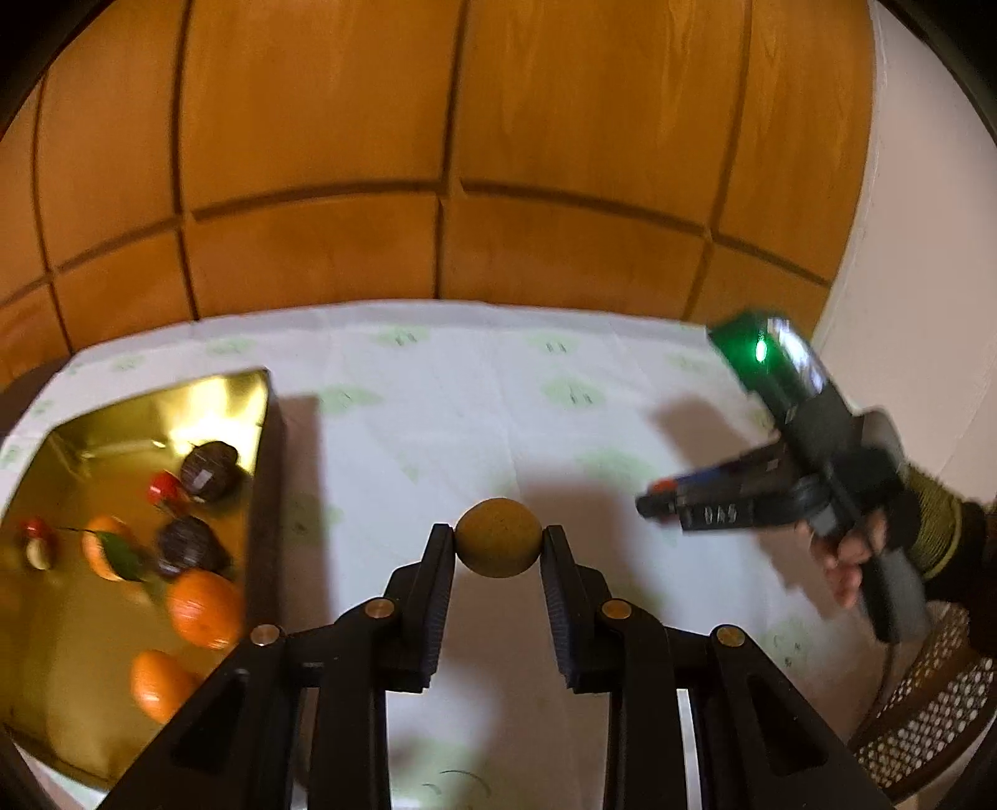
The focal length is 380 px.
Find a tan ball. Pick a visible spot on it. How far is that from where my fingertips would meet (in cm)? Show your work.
Where the fingertips would meet: pixel (494, 534), depth: about 13.1 cm
Tan ball: pixel (496, 538), depth: about 11.2 cm
Forward = object depth - fingertip depth = 11.2 - 13.1 = -1.9 cm
Right of the fingertips: about 0.1 cm
Down from the fingertips: about -0.3 cm
Distance = sqrt(forward^2 + right^2 + down^2) = sqrt((-1.9)^2 + 0.1^2 + (-0.3)^2) = 1.9 cm
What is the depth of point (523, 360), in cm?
38.9
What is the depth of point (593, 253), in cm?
46.6
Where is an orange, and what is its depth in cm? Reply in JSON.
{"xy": [202, 600], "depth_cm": 12.9}
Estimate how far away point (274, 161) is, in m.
0.317
